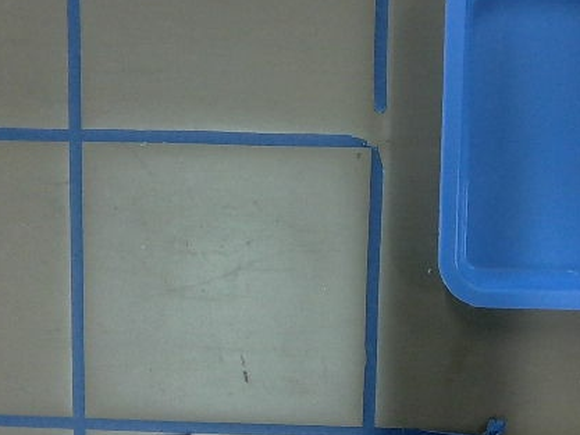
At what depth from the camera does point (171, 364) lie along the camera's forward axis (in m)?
0.54

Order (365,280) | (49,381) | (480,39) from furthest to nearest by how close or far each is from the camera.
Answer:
1. (49,381)
2. (365,280)
3. (480,39)

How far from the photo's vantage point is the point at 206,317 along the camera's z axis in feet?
1.76

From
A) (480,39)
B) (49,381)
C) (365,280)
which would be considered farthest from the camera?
(49,381)

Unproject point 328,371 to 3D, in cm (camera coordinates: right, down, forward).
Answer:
(3.2, 12.7, 53.0)

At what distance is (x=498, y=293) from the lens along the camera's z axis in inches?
18.78

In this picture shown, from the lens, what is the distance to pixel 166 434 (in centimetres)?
55.1

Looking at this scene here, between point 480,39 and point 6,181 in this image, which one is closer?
point 480,39

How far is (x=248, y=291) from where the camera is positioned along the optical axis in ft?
1.74

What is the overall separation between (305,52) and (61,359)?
0.32 meters

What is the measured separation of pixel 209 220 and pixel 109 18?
0.17m

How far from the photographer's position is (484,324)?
51.2cm

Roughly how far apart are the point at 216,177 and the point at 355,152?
11.3cm

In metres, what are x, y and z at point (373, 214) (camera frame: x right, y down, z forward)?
(0.067, -0.002, 0.511)

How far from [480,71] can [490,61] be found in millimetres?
10

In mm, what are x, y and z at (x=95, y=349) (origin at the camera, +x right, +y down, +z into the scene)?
(-160, 109, 549)

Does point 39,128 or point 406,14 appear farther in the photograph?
point 39,128

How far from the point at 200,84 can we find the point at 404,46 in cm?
16.2

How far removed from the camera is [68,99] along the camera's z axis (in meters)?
0.53

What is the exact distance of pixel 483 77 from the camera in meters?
0.49

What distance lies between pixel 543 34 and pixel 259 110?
0.23 metres

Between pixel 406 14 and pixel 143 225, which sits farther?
pixel 143 225

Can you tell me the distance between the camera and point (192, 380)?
54.3cm
